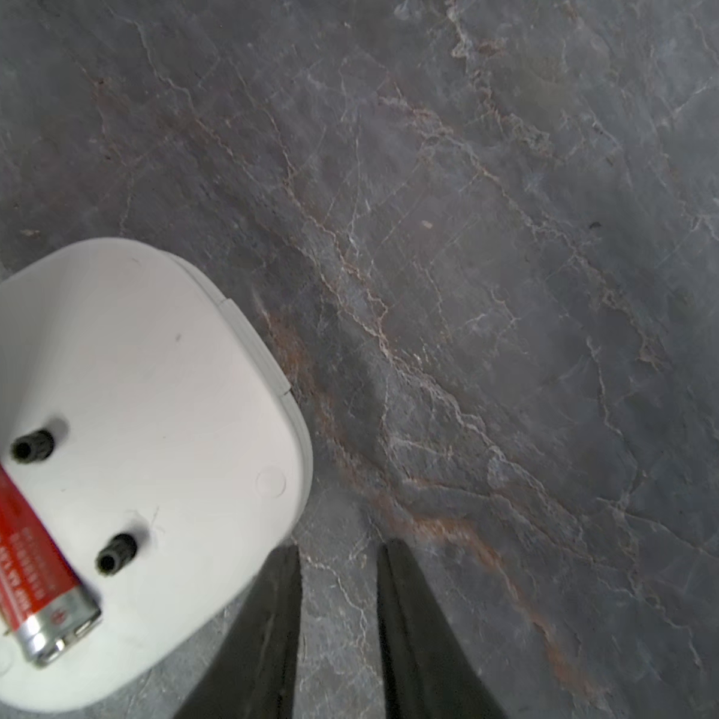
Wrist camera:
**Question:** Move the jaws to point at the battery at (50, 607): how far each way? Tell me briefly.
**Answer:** Needs 6.6 cm to the left and 0.2 cm down to point at the battery at (50, 607).

